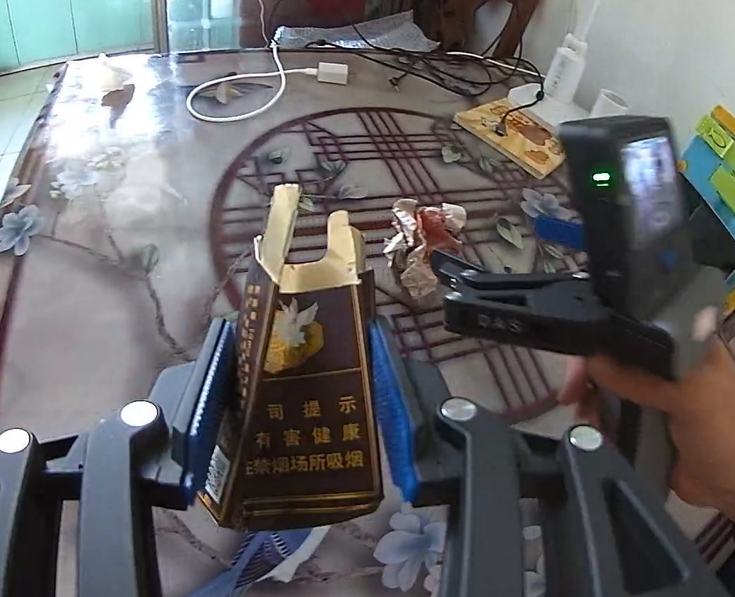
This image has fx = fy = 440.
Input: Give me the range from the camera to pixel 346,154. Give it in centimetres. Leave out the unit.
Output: 46.9
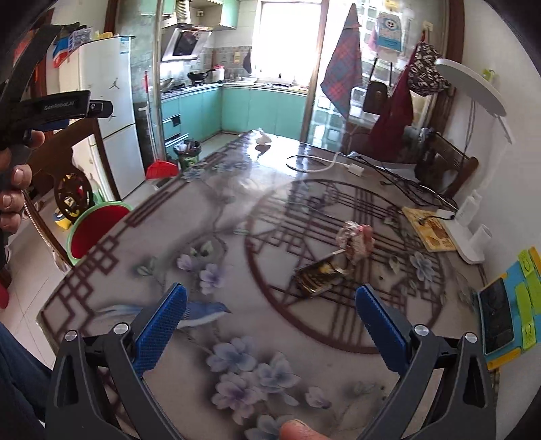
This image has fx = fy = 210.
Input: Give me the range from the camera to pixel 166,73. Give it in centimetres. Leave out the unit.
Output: 184.3
